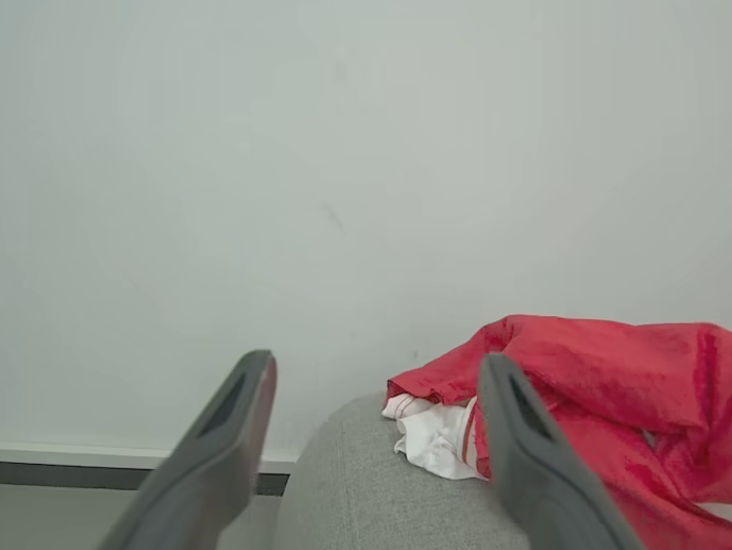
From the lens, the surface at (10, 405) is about 67.9 cm away.
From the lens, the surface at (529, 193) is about 65.7 cm away.
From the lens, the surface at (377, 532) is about 31.1 cm away.
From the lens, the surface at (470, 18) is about 58.6 cm away.
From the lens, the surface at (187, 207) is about 62.0 cm away.
